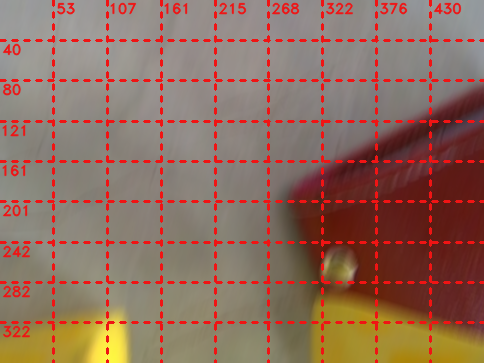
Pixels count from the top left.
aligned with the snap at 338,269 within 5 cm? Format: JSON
{"value": true}
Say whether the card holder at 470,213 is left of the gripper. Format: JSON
{"value": false}
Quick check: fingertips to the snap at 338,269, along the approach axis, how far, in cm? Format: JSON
{"value_cm": 0.9}
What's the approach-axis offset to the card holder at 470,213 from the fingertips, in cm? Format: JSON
{"value_cm": 1.7}
